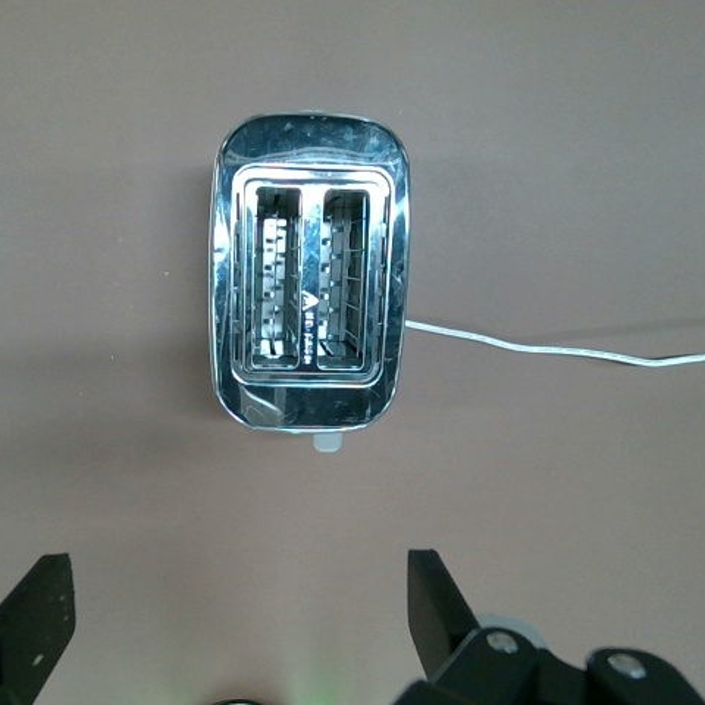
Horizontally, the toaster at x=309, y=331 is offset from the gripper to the right.
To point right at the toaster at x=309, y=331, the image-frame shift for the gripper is up.
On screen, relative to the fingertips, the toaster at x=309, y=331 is higher.
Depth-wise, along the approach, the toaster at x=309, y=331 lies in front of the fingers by 292 mm.
